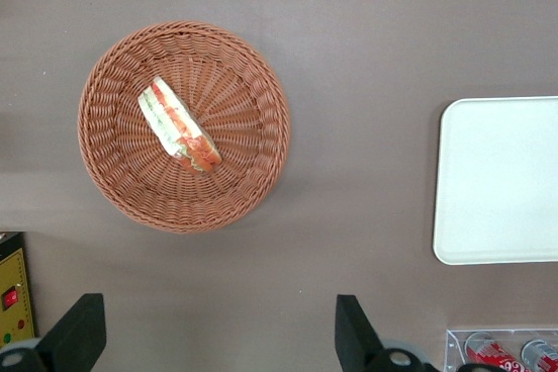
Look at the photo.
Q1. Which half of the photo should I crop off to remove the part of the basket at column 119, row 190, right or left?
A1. left

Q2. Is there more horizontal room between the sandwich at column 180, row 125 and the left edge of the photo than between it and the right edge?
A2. no

